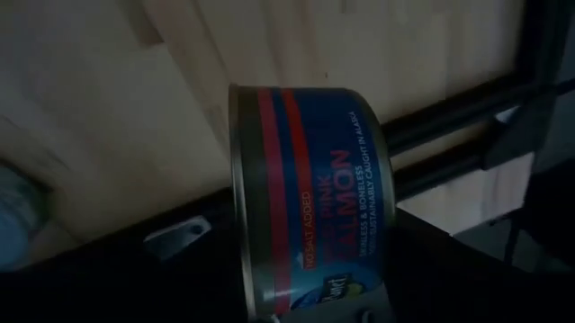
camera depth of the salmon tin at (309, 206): 7.5 cm
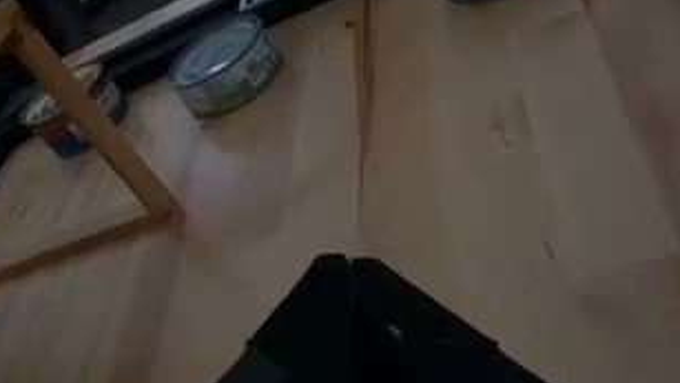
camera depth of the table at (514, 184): 32.6 cm
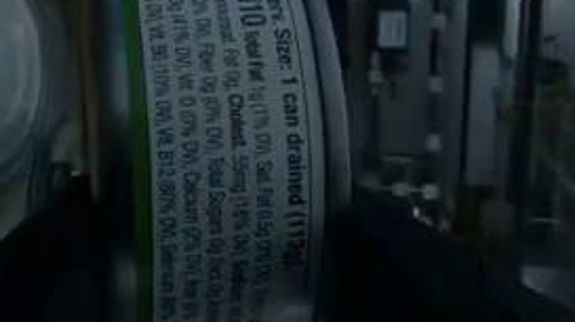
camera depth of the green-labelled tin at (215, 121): 8.7 cm
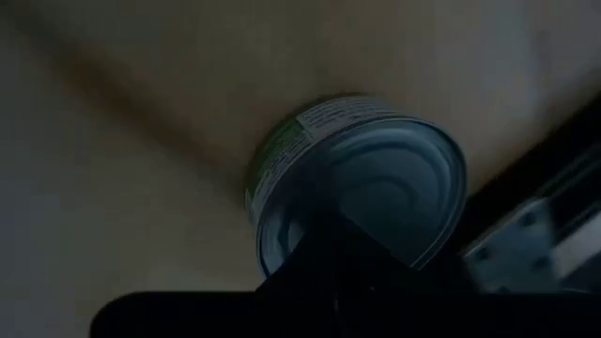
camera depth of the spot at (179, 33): 9.2 cm
